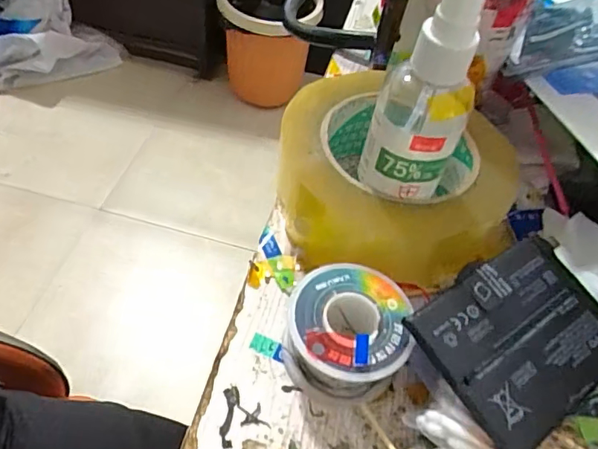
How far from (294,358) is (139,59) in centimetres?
152.2

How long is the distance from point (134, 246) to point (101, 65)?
0.632 meters

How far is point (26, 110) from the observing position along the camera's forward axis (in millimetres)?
1385

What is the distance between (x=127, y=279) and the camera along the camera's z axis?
3.710ft

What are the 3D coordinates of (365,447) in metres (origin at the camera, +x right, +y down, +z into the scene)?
(0.028, 0.093, 0.212)

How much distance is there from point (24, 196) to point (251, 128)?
627 millimetres

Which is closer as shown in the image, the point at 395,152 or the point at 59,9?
the point at 395,152

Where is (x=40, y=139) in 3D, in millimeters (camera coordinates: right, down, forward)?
(-700, -231, 1381)

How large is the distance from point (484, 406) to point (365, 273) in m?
0.072

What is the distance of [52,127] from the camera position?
55.58 inches

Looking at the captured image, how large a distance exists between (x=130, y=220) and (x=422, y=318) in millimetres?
1098

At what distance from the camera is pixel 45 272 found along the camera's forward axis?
1.109m

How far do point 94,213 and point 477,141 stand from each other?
1098 millimetres

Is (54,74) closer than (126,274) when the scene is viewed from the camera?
No

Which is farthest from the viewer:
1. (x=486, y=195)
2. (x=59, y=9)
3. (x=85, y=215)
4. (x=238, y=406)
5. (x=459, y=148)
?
(x=59, y=9)

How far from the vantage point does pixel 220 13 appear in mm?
1324

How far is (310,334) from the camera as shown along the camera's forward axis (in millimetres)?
208

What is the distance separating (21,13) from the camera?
4.487ft

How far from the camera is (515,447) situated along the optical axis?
18.9 centimetres

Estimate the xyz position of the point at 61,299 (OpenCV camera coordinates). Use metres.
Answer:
(-0.505, 0.159, 1.085)

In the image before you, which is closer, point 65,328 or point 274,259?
point 274,259

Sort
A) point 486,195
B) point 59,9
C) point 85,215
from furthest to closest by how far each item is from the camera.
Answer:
point 59,9 > point 85,215 > point 486,195

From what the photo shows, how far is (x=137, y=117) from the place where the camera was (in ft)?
4.897
